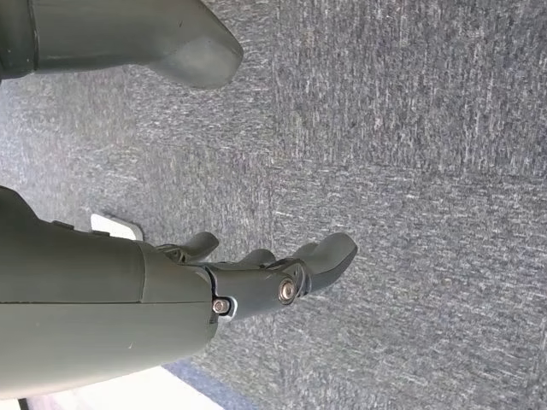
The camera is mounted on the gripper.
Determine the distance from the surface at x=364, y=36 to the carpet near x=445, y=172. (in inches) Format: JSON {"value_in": 8}
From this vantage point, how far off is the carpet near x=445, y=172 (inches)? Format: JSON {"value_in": 19}
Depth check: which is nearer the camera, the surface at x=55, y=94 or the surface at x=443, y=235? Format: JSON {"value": "surface at x=443, y=235"}
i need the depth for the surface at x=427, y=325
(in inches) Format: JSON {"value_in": 22}
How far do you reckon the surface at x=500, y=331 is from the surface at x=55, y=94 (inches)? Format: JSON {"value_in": 48}
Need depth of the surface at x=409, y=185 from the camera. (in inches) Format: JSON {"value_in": 20}
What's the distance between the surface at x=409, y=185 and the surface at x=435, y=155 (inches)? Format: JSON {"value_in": 2}
